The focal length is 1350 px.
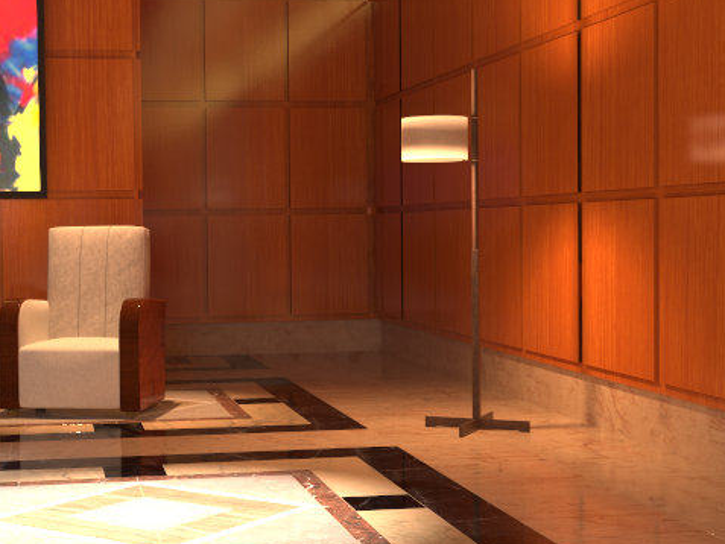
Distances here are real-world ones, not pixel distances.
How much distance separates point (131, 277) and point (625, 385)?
104 inches

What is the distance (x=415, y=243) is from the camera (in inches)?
360

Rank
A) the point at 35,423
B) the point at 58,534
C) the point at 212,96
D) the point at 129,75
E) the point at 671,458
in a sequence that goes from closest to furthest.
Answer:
the point at 58,534 → the point at 671,458 → the point at 35,423 → the point at 129,75 → the point at 212,96

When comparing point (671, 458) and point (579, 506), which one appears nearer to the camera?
point (579, 506)

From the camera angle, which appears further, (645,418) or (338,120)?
(338,120)

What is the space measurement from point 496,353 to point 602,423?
150cm

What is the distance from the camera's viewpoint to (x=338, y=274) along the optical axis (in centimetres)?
1019

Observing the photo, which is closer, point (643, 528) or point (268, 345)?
point (643, 528)

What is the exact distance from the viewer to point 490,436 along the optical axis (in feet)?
19.9

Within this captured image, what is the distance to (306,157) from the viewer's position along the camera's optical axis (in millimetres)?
10103

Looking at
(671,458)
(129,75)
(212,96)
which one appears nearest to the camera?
(671,458)

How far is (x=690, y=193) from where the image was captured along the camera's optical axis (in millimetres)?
5346

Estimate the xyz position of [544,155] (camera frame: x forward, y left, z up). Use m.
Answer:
(6.79, -0.90, 0.58)

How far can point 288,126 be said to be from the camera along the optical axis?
10.1m

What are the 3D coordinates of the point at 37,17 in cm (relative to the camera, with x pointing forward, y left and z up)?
(744, 182, 143)

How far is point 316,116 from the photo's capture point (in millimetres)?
10115

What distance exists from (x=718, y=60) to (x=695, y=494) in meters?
1.59

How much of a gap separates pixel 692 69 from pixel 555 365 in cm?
196

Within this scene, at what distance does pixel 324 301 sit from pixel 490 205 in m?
2.75

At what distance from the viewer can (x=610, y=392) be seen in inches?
244

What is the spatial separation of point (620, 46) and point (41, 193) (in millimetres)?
3350

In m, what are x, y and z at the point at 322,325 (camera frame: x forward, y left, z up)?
(10.22, 0.30, -0.41)

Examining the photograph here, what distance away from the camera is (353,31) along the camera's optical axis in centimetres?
1016
